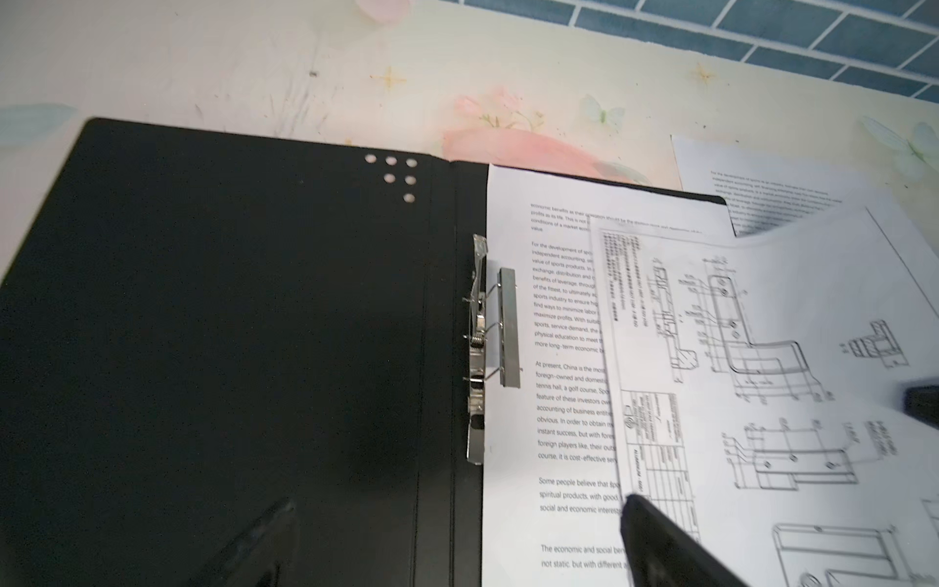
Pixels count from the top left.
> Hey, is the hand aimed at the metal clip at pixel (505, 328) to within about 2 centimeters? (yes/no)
no
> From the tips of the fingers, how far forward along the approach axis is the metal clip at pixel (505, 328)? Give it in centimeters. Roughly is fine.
11
